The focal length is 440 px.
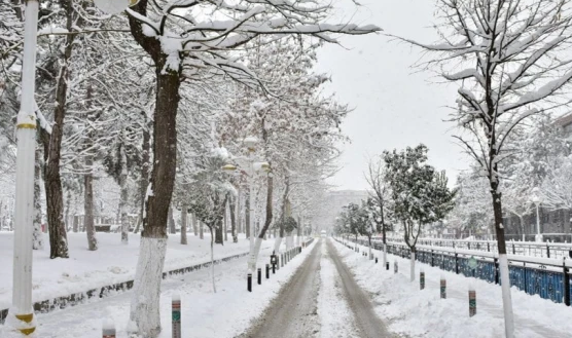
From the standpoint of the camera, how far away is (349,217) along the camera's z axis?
2381 inches

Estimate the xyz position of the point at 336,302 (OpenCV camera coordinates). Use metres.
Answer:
(1.58, 4.13, 13.40)

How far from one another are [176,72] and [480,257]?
52.2 feet

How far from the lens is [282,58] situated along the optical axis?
2550cm

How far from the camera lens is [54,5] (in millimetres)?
18146

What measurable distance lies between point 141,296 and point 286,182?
21626mm

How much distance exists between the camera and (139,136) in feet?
81.8

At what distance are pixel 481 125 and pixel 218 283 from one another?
1253cm

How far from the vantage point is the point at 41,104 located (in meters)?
20.8

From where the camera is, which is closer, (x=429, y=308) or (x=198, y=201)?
(x=429, y=308)

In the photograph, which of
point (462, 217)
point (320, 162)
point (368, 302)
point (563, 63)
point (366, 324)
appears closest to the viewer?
point (563, 63)

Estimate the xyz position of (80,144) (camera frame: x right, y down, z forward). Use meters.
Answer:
(-10.38, -1.23, 23.28)

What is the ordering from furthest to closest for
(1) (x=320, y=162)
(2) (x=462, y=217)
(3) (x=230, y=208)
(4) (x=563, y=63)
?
(2) (x=462, y=217)
(3) (x=230, y=208)
(1) (x=320, y=162)
(4) (x=563, y=63)

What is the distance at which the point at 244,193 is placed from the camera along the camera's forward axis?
44372 mm

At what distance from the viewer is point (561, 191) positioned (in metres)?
43.3

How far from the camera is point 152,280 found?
28.1 feet

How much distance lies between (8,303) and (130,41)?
30.1 feet

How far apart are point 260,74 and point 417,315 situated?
8.99 m

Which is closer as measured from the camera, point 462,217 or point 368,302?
point 368,302

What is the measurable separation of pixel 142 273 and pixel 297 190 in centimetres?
3847

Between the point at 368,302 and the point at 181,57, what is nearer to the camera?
the point at 181,57

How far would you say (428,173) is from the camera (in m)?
18.8

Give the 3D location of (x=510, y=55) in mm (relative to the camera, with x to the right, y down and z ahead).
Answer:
(4233, -2131, 8108)
